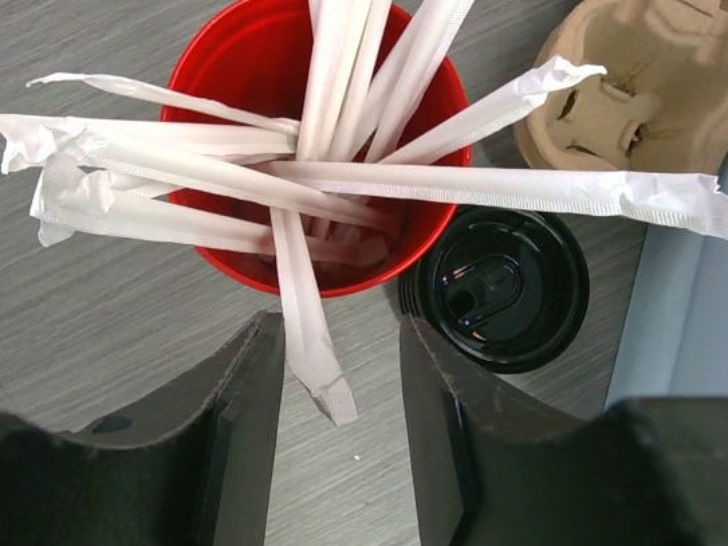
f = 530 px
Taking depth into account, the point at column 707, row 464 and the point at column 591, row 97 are 31.8 cm apart.
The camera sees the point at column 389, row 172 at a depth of 18.9 cm.
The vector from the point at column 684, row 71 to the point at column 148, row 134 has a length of 27.9 cm.
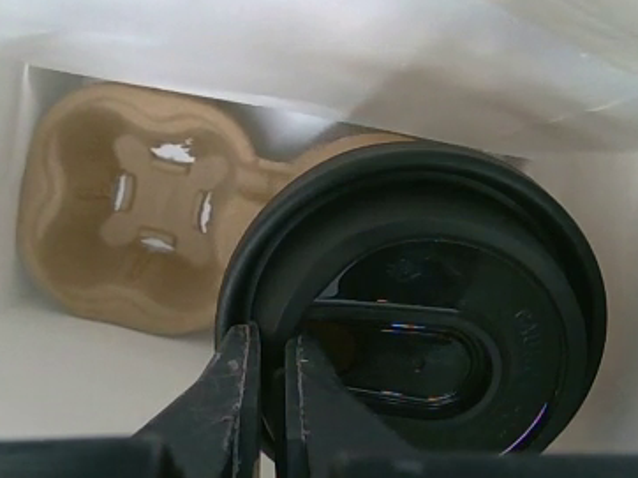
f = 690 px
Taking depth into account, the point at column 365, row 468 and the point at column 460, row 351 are 11.4 cm apart.
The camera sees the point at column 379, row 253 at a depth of 14.0 cm.
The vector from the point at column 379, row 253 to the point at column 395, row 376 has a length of 2.9 cm.
